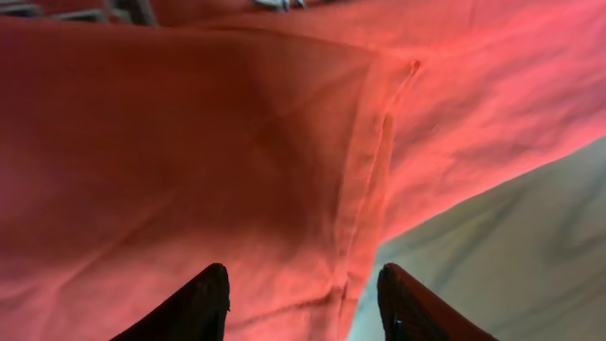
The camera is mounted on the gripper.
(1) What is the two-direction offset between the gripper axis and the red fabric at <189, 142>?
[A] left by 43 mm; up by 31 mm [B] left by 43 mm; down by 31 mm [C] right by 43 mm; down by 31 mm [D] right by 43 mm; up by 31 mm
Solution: A
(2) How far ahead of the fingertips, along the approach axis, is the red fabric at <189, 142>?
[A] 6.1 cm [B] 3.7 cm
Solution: B
